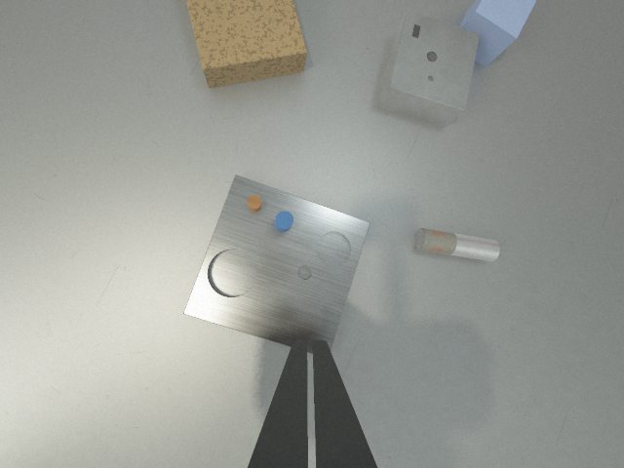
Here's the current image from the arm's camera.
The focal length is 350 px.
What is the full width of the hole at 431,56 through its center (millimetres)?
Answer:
9 millimetres.
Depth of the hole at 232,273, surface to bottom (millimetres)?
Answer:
9 millimetres.
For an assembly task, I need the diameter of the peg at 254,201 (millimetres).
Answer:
11 millimetres.
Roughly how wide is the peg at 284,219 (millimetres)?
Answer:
13 millimetres.
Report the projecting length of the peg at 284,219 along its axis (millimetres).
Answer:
21 millimetres.
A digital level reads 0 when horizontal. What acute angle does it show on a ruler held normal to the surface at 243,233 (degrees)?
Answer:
90°.
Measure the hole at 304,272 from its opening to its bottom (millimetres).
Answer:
7 millimetres.
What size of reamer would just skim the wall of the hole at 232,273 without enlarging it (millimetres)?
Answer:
36 millimetres.
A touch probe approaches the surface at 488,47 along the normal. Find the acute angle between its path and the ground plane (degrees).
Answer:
0°.
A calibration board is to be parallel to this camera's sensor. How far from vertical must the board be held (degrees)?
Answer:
81°.
